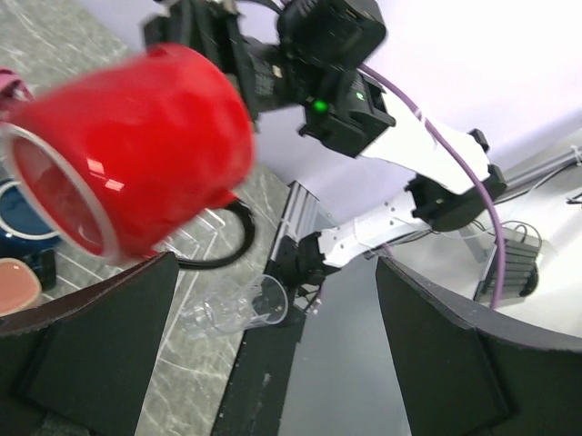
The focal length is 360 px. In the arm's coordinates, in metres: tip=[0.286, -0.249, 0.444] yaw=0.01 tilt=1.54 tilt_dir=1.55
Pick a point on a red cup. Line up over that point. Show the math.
Red cup: pixel (140, 144)
Where the gripper would land: (48, 401)
Offset right in the picture ≈ -0.065 m (measured parallel to the ground, though from here the point appears right of the landing spot)
Offset up in the picture ≈ 0.032 m
Picture right, in the arm's axes = (cos(yaw), sin(yaw)) = (cos(0.01), sin(0.01)) = (1.000, 0.010)
Picture up, in the arm's axes = (-sin(yaw), cos(yaw)) = (-0.010, 1.000)
Move = offset right × picture right + offset up × picture up = -0.065 × (1.000, 0.010) + 0.032 × (-0.010, 1.000) = (-0.065, 0.031) m
New position = tip + move = (0.286, -0.249) + (-0.065, 0.031) = (0.221, -0.218) m
Length of the move = √((-0.065)² + 0.031²) = 0.072 m
Lined up before moving (within 0.02 m)? 0.072 ≥ 0.02, so no
